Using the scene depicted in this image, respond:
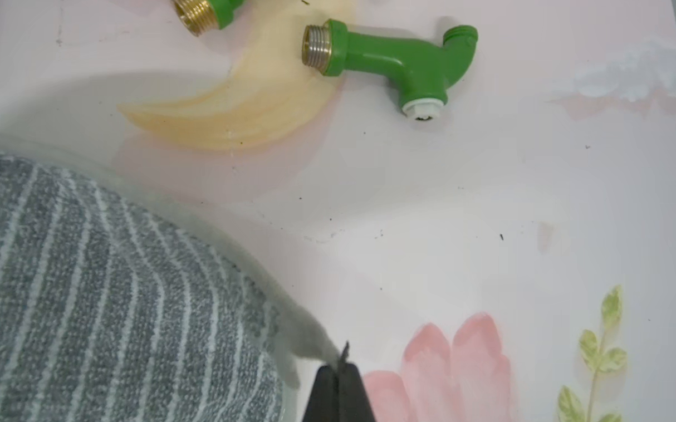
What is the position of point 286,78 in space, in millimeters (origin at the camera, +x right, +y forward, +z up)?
(-29, 204, 70)

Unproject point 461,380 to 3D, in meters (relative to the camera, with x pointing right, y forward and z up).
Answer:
(0.072, 0.228, -0.091)

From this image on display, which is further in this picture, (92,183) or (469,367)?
(469,367)

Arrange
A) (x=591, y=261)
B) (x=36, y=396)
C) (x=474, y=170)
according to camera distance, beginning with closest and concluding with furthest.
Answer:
(x=36, y=396)
(x=474, y=170)
(x=591, y=261)

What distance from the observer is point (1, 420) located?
0.16 m

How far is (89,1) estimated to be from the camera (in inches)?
7.01

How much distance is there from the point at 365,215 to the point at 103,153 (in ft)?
0.45

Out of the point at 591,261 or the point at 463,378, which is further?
the point at 591,261

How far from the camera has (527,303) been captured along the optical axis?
24.2 centimetres

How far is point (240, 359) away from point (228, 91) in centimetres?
13.0

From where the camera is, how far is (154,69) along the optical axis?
18.6 centimetres

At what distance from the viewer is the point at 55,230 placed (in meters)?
0.17

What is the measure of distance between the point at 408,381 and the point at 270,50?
189mm

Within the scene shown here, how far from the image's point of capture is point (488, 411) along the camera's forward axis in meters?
0.23

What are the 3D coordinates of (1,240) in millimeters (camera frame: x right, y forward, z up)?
(-148, 164, -11)

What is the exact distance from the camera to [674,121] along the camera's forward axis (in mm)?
283

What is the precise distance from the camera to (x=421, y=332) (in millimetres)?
222

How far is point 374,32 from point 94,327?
8.06 inches

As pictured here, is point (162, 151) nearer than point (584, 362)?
Yes

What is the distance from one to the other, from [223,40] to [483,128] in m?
0.16

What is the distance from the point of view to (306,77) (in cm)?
20.7

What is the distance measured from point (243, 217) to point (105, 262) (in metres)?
0.07

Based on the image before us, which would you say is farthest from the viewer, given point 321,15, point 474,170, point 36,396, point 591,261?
point 591,261
